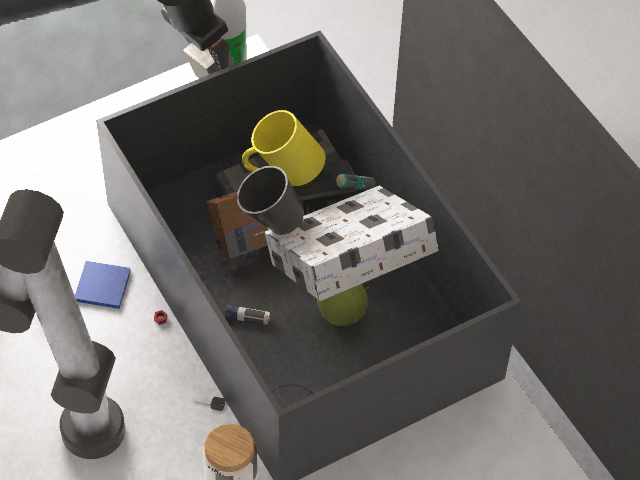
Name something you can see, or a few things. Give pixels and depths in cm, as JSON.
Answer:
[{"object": "box", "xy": [353, 242], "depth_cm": 251.8}, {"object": "cup", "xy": [271, 200], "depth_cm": 261.0}]

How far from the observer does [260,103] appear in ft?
9.21

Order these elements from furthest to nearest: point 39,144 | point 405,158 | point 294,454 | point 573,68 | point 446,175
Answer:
point 573,68
point 446,175
point 39,144
point 405,158
point 294,454

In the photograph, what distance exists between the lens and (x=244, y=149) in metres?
2.88

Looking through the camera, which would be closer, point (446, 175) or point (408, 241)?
point (408, 241)

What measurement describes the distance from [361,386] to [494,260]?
100.1 cm

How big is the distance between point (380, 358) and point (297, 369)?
0.432ft

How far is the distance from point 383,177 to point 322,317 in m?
0.25

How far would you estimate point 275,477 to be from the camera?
2507 mm

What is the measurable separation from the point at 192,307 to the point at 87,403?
238 mm

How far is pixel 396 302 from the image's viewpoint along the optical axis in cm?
271.2

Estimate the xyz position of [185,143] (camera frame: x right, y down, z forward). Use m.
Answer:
(-0.221, -0.159, 2.786)

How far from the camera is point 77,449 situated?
2519mm

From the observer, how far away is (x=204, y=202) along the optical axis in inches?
110.99

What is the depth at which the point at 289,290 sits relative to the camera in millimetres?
2721

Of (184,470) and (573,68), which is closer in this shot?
(184,470)

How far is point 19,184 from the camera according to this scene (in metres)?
2.84

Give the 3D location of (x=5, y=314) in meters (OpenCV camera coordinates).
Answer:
(-0.424, 0.100, 2.283)
